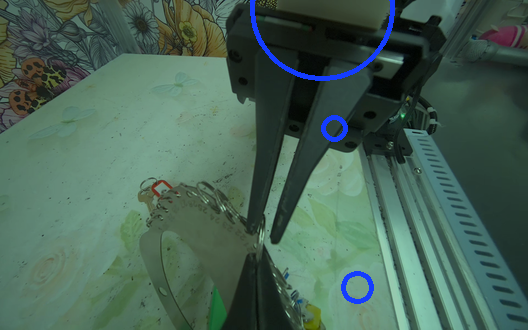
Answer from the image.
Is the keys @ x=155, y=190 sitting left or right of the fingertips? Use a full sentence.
To grasp the keys @ x=155, y=190, the jaws have to slide left.
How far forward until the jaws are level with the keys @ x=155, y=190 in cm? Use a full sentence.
Ignoring sideways offset, the keys @ x=155, y=190 are ahead of the fingertips along the gripper's pointing direction by 16.8 centimetres.
